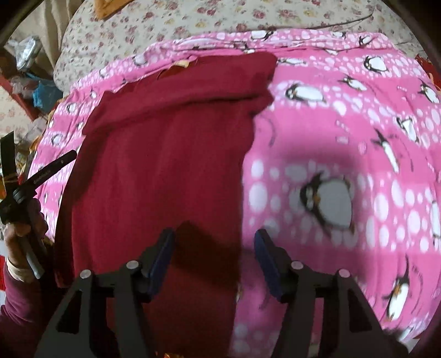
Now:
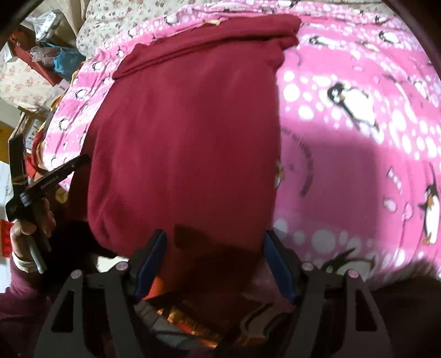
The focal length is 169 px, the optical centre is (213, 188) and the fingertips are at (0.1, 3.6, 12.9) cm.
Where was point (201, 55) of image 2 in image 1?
[168, 121]
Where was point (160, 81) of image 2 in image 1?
[128, 149]
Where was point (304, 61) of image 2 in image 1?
[277, 137]
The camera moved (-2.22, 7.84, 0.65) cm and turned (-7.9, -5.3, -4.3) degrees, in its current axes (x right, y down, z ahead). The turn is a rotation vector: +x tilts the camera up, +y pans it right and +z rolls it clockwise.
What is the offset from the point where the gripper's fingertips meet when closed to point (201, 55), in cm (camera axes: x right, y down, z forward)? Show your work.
Match in image 1: (168, 121)
Lens distortion: too large to triangulate
Depth ≈ 18.7 cm
Right of the camera ≈ -1.6 cm
Down from the camera ≈ -19.0 cm
Offset = (right, down, depth) - fingertips = (-1.6, -19.0, 18.7) - (0.1, 3.6, 12.9) = (-1.7, -22.6, 5.8) cm
Would closing now pinch that exact spot? no
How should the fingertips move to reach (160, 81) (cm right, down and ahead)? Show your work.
Match in image 1: (128, 149)
Lens distortion: too large to triangulate
Depth ≈ 20.4 cm
Right of the camera ≈ -7.7 cm
Down from the camera ≈ -15.7 cm
Offset = (right, down, depth) - fingertips = (-7.7, -15.7, 20.4) - (0.1, 3.6, 12.9) = (-7.8, -19.3, 7.5) cm
Would closing now pinch that exact spot? no
